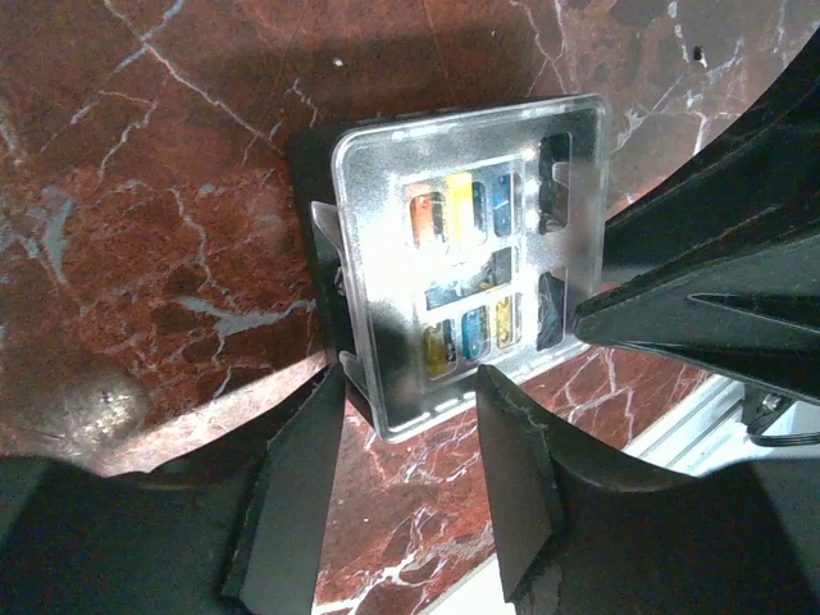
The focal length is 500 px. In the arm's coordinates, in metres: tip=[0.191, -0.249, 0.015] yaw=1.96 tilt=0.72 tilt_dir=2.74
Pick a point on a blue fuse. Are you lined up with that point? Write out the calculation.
Blue fuse: at (474, 320)
Going straight down, the gripper lands at: (390, 369)
Offset right in the image ≈ 0.020 m
Offset up in the image ≈ 0.017 m
Image right, in the arm's axes = (cos(yaw), sin(yaw)) = (cos(1.96), sin(1.96)) = (-0.379, 0.925)
Image up, in the arm's axes = (-sin(yaw), cos(yaw)) = (-0.925, -0.379)
Move = offset right × image right + offset up × image up = 0.020 × (-0.379, 0.925) + 0.017 × (-0.925, -0.379) = (-0.023, 0.012) m
Target = tip + move = (0.191, -0.249) + (-0.023, 0.012) = (0.168, -0.237) m
Length of the move = √((-0.023)² + 0.012²) = 0.026 m
Lined up (within 0.02 m)? 0.026 ≥ 0.02, so no
